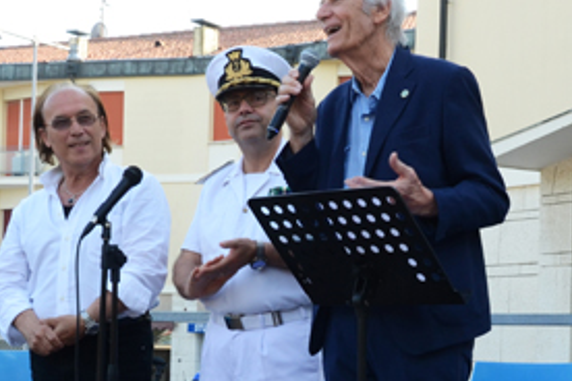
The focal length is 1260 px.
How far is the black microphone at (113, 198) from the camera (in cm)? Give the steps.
Opposite edges: (139, 167), (80, 236)
True size parallel to the image plane ≈ 25.5 cm
Size in pixels = √((139 - 80)² + (236 - 167)²) = 91 px
Depth = focal length × true size / size in pixels = 1260 × 25.5 / 91 = 353.1 cm
